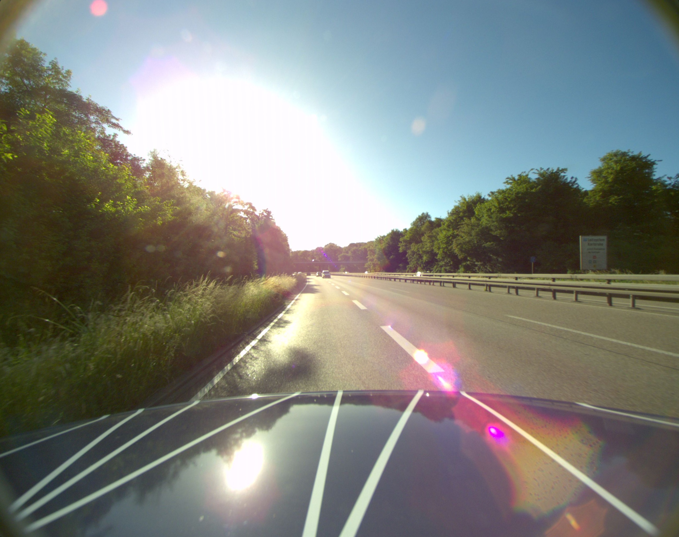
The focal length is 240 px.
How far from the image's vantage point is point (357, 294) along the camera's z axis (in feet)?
56.8

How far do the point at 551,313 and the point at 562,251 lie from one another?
82.6ft

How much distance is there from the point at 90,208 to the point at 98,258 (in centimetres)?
198

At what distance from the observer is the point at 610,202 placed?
28.8m

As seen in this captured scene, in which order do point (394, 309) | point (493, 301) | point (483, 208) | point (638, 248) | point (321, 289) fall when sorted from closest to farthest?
point (394, 309), point (493, 301), point (321, 289), point (638, 248), point (483, 208)

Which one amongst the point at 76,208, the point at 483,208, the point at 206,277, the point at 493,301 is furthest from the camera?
the point at 483,208

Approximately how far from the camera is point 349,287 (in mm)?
23642

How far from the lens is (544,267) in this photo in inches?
1095

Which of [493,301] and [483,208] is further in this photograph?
[483,208]

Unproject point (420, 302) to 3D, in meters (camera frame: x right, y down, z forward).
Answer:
(3.93, 1.54, 11.84)

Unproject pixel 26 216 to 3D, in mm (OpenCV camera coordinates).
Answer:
(-6995, -1221, 5310)

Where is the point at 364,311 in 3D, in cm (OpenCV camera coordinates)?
(99, 169, 1009)

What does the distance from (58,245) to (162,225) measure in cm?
438

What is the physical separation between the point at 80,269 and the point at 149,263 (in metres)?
2.80

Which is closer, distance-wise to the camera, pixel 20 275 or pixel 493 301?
pixel 20 275

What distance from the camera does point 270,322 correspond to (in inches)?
327

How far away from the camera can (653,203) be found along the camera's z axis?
87.4 feet

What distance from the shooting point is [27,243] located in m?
5.64

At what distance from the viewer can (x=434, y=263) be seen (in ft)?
181

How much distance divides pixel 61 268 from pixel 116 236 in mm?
2227

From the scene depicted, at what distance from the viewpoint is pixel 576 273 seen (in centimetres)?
2431

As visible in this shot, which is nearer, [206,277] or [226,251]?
[206,277]

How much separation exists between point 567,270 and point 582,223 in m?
13.0
